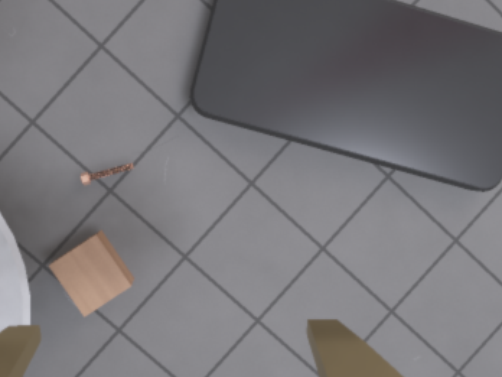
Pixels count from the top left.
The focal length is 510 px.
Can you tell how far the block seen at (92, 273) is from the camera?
About 204 mm

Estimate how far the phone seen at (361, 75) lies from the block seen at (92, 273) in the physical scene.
About 139 mm

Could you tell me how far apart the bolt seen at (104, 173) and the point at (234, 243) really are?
About 64 mm

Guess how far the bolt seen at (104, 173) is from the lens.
About 211 mm

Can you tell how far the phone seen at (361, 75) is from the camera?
About 218 mm

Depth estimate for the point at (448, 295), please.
About 239 mm

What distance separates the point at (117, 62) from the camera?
About 213 mm

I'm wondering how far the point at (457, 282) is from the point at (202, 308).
About 117 mm

